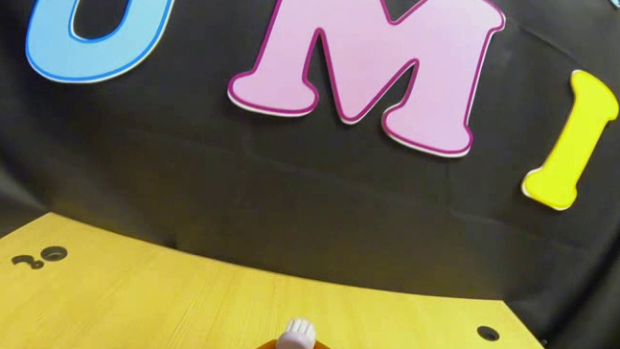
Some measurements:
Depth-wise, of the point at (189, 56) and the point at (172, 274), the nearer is the point at (189, 56).
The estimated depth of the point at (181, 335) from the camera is 0.325m.
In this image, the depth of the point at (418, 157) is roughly 0.434m.
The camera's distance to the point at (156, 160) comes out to 0.432m.
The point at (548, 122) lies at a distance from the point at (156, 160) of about 0.656m.
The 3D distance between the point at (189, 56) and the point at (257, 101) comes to 0.122m.
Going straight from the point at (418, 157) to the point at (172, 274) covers 0.446m.
